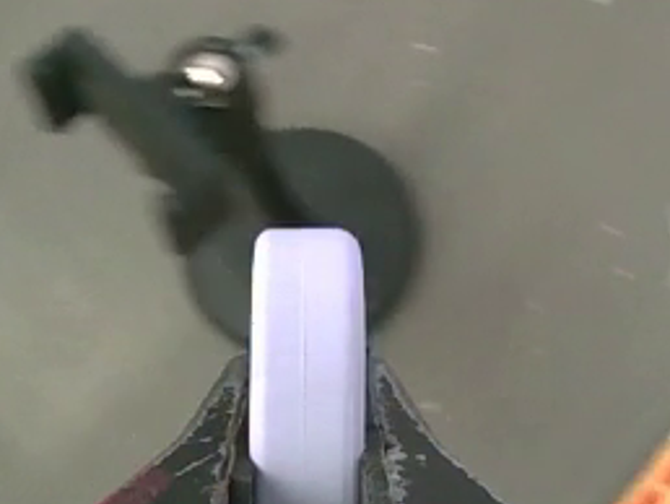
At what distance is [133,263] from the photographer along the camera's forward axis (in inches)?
19.57

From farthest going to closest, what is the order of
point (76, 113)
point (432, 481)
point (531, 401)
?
point (531, 401) > point (76, 113) > point (432, 481)

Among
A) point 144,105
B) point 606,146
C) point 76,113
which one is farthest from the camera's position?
point 606,146

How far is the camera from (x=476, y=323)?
1.522 ft

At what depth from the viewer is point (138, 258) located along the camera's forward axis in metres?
0.497

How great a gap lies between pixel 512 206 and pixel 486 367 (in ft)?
0.255

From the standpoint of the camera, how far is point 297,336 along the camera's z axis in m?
0.107

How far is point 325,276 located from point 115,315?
1.295 ft

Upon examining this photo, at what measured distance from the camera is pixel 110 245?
0.502 m

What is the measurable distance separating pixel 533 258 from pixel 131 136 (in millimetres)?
225

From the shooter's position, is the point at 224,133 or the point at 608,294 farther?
the point at 608,294

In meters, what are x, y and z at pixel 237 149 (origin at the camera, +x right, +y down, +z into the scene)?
(-0.033, -0.035, 0.348)

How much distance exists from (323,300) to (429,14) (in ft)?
1.403

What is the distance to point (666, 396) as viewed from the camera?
44.2 cm

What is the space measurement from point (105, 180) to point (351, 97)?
13.1 cm

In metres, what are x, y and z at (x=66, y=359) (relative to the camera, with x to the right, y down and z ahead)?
(-0.128, 0.051, 0.487)

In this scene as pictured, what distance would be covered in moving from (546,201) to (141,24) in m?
0.231

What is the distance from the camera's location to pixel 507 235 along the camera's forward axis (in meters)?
0.474

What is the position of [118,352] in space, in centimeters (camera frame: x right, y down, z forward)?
(-10.3, 4.7, 48.4)

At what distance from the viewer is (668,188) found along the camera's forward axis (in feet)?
1.543

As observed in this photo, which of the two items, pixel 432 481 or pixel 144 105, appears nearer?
pixel 432 481

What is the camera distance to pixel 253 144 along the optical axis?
351 millimetres

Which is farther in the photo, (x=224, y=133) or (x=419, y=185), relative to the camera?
(x=419, y=185)
